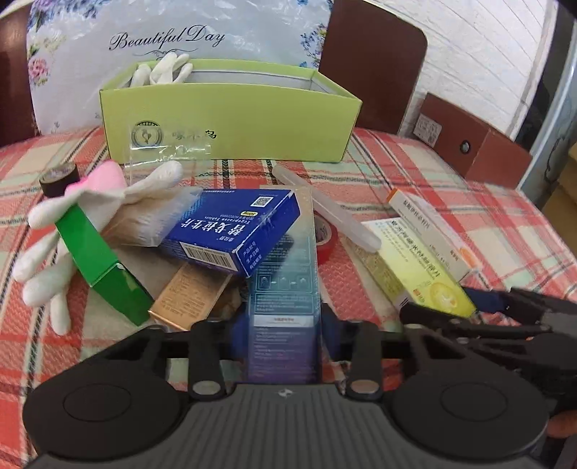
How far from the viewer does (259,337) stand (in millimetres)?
126

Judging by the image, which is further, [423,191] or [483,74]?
[483,74]

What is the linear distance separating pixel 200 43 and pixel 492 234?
512 millimetres

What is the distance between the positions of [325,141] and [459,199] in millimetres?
241

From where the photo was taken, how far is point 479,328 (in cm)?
11.4

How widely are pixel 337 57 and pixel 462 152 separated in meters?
0.283

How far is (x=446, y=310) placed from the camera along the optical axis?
0.175m

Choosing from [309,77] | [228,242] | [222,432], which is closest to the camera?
[222,432]

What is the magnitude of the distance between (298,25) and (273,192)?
338mm

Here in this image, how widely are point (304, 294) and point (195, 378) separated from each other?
0.086m

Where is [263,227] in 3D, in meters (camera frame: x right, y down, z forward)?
(-0.011, -0.008, 0.135)

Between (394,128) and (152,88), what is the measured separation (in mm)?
462

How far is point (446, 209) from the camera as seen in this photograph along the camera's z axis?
322 millimetres

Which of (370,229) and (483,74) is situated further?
(483,74)

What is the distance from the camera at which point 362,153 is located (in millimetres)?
365

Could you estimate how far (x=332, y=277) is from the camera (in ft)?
0.664

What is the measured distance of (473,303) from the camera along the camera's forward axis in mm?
185

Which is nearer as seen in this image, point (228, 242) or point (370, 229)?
point (228, 242)

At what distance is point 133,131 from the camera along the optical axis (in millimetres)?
224

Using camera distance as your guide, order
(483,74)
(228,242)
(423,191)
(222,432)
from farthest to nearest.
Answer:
(483,74), (423,191), (228,242), (222,432)

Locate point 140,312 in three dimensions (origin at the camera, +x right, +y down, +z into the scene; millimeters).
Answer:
(-85, 40, 139)

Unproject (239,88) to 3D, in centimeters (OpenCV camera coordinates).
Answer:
(-4.3, -14.9, 22.4)

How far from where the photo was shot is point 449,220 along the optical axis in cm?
30.7
